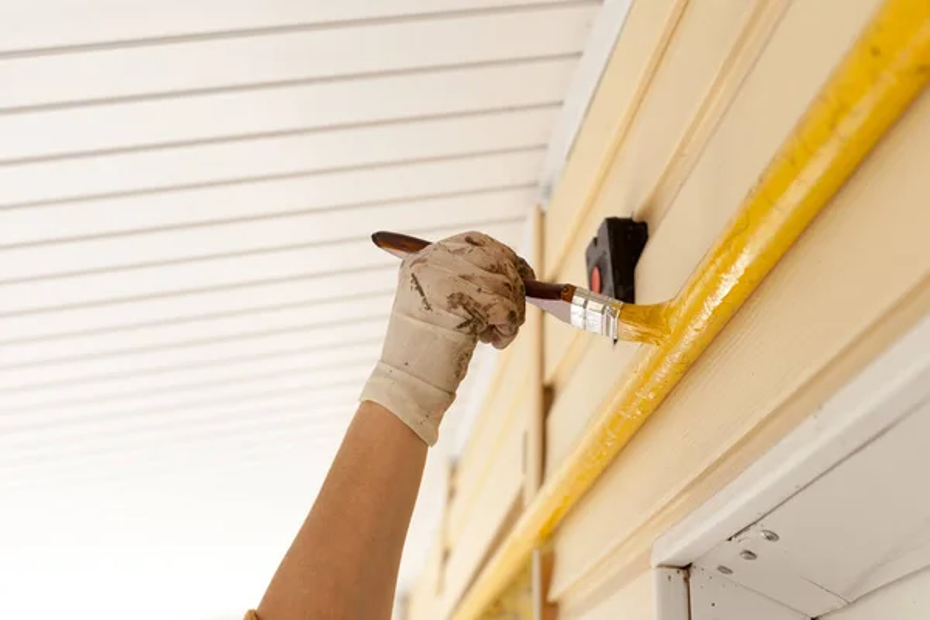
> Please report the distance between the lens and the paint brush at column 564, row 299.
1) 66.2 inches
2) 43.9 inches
2)
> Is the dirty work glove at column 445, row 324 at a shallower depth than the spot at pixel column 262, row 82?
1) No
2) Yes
2)
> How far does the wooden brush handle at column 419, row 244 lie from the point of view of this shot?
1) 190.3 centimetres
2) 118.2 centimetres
2)
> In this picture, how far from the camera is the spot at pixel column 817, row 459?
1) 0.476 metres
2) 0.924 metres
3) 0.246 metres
2)
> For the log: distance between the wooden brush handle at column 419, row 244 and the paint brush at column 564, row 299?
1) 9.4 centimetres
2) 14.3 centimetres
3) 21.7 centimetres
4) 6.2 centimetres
2)
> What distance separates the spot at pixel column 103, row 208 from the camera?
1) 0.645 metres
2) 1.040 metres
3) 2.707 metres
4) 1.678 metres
4)
